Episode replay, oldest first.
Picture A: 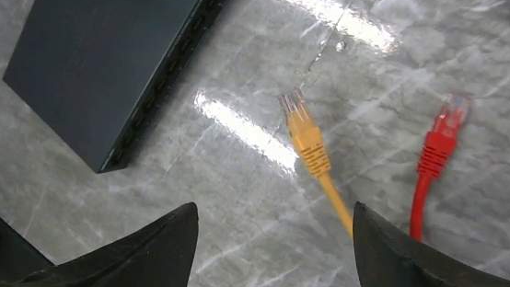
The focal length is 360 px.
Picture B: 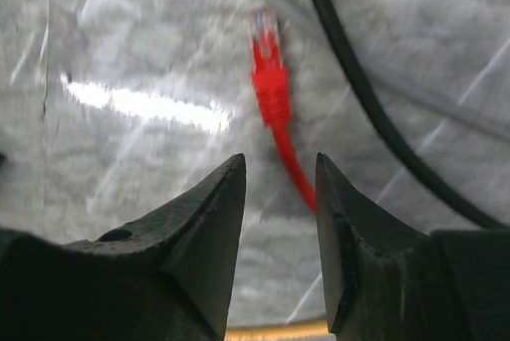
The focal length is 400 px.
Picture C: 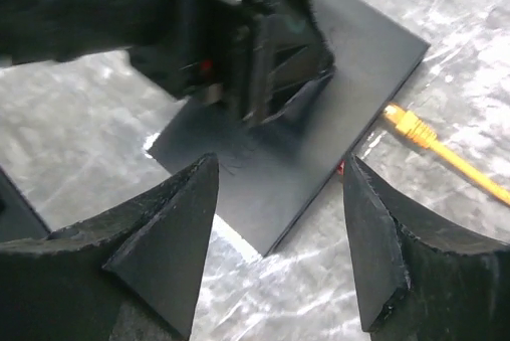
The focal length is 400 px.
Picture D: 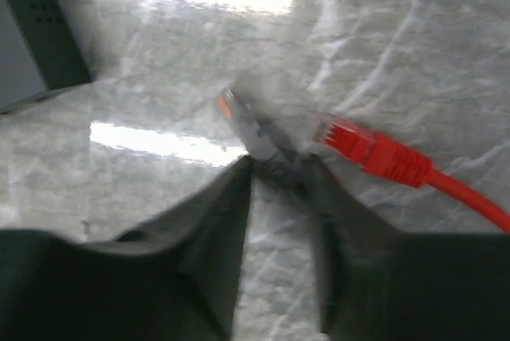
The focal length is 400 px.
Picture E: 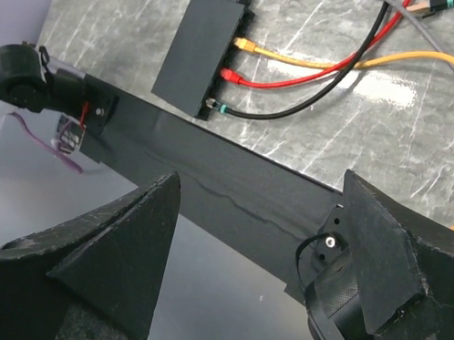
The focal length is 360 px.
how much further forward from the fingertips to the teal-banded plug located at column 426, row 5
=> roughly 24.4cm
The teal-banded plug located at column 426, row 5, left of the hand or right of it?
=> right
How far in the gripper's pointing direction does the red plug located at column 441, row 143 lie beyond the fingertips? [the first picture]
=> roughly 4.2cm
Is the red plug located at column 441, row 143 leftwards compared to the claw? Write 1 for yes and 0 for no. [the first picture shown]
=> 0
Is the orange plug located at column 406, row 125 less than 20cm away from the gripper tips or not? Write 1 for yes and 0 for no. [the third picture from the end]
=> 1
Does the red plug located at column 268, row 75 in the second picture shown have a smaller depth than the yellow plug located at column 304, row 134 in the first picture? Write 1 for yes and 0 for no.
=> 1
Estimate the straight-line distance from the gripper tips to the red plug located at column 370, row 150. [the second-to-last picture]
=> roughly 3.5cm
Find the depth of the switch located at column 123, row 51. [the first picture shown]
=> roughly 21.1cm
